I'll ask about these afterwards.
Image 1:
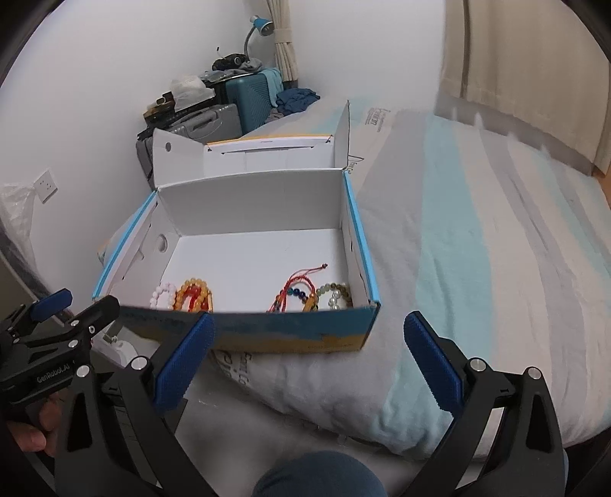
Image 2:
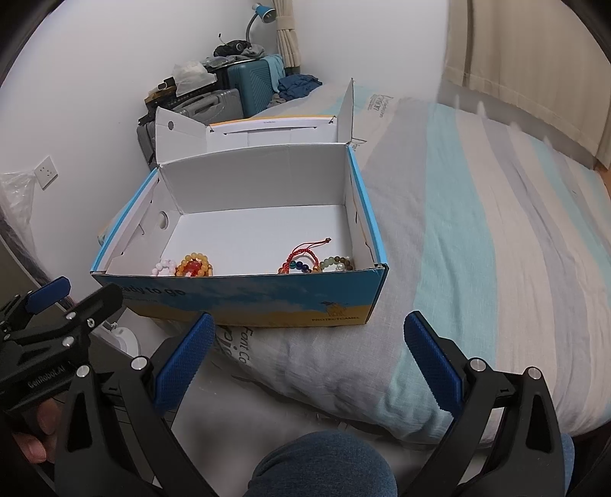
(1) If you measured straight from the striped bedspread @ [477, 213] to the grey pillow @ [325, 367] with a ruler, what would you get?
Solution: 41.2 cm
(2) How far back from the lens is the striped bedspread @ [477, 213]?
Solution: Its depth is about 39.4 cm.
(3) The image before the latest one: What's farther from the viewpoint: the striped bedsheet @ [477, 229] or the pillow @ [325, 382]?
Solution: The striped bedsheet is the more distant one.
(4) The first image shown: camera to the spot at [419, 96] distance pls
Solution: Close to 98.0 cm.
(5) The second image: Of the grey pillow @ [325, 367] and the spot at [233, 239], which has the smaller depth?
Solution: It's the grey pillow @ [325, 367].
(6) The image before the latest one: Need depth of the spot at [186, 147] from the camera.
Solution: The depth is 44.8 cm.
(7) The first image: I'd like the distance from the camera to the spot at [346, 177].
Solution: Approximately 32.8 cm.
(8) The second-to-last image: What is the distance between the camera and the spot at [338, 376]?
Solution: Around 25.5 cm.
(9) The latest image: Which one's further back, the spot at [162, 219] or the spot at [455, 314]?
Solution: My answer is the spot at [162, 219].
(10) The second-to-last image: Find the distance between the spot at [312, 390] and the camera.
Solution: It's roughly 25.4 cm from the lens.
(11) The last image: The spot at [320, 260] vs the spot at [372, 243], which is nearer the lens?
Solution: The spot at [372, 243] is nearer the lens.
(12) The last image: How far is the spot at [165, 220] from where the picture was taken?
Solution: 37.2 cm.
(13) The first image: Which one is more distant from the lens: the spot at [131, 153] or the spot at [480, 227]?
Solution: Looks like the spot at [131, 153].
